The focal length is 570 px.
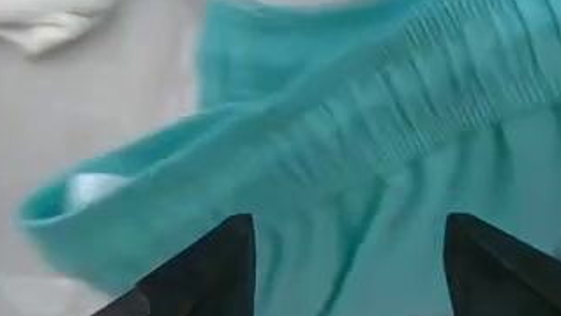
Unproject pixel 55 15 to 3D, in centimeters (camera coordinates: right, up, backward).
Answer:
(-20.4, 13.0, -52.0)

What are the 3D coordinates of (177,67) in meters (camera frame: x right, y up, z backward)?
(-0.093, 0.082, -0.519)

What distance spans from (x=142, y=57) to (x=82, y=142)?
11.1 centimetres

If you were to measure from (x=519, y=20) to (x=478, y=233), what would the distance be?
0.10 meters

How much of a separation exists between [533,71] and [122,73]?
0.41m

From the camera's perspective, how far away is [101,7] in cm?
53.5

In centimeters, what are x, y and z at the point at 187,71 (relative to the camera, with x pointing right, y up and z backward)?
(-8.3, 7.8, -51.5)

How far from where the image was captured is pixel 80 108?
0.48 metres

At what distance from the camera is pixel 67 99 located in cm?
49.2

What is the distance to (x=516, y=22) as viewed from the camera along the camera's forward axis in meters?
0.17

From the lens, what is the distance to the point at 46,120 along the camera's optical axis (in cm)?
47.4

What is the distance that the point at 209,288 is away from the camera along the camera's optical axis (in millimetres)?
76

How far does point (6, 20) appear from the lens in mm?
516

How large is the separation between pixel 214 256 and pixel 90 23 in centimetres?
49.6

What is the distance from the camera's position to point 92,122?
47.2cm

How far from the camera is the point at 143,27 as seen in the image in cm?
55.9
